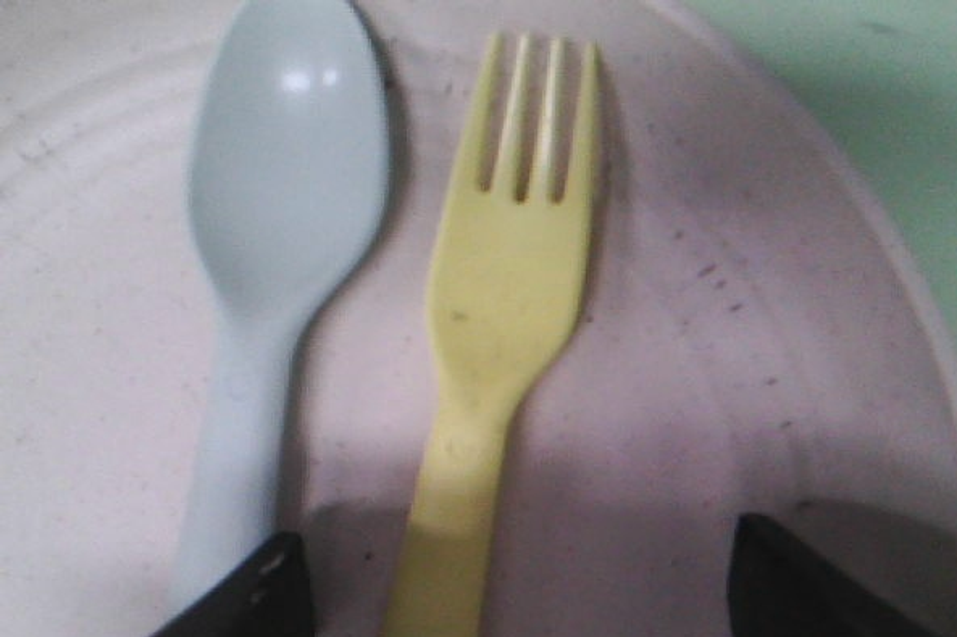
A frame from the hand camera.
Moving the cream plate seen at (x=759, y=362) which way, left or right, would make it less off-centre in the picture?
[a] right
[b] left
b
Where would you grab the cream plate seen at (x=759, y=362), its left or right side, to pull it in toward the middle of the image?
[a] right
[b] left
b
